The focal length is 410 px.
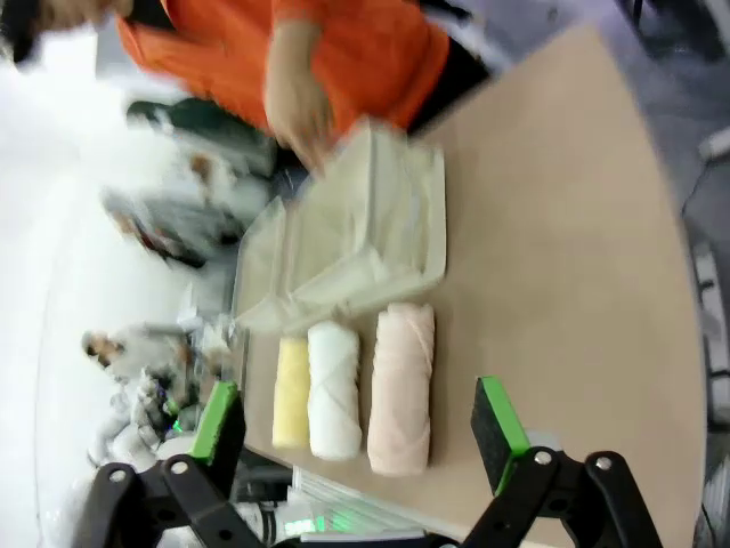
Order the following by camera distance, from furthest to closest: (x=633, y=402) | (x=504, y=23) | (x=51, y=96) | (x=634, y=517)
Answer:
(x=51, y=96)
(x=504, y=23)
(x=633, y=402)
(x=634, y=517)

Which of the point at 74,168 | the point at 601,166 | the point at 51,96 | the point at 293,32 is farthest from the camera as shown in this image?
the point at 74,168

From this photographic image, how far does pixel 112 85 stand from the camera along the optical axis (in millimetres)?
3978

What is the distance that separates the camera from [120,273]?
14.825 feet

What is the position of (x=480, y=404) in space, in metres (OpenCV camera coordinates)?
(0.037, 0.039, 0.126)

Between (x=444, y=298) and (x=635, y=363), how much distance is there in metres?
0.277

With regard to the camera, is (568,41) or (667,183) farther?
(568,41)

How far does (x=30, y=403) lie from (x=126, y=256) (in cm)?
222.5

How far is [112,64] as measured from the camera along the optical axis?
3.335 m

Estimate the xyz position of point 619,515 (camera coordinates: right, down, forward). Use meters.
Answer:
(0.056, 0.051, 0.069)

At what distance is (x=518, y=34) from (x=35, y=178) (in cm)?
579.4

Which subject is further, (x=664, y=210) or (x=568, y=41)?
(x=568, y=41)

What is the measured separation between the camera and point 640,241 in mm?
322

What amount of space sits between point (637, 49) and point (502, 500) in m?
1.709

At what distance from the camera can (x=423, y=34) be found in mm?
749

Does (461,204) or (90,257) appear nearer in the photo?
(461,204)

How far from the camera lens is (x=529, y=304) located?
422 mm

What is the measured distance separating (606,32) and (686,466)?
5.620ft

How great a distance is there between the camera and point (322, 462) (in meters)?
0.727

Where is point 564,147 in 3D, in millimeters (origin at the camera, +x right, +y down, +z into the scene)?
(222, -153, 414)

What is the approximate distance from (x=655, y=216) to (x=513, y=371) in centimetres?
21.8

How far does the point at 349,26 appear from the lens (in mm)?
700

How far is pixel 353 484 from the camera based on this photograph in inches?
24.70
